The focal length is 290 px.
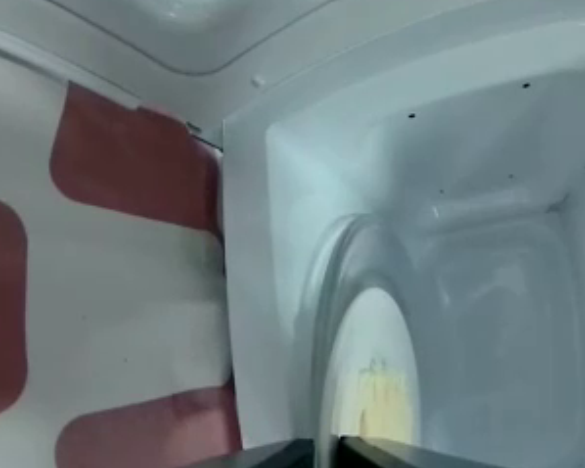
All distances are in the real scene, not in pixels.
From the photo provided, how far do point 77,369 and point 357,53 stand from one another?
5.88 inches

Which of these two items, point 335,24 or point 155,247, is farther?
point 155,247

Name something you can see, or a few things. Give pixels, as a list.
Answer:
- plate (362,371)

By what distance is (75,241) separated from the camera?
0.322 ft

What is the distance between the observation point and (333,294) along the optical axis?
0.463ft

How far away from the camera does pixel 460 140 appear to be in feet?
0.59

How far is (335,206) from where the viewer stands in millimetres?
172

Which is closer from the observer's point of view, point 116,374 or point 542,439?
point 116,374

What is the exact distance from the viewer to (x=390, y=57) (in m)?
0.10

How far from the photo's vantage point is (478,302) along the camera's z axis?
0.919ft

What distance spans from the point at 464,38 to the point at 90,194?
14.7 cm

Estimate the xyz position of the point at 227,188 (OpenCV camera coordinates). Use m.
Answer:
(-0.029, -0.020, 0.134)

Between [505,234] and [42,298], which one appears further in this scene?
[505,234]

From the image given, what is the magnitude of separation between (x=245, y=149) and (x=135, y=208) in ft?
0.17

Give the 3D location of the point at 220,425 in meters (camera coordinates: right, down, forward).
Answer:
(-0.036, 0.088, 0.119)

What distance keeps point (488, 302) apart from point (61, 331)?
0.35 m

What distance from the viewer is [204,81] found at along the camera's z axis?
11.3 cm

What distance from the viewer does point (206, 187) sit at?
155 millimetres
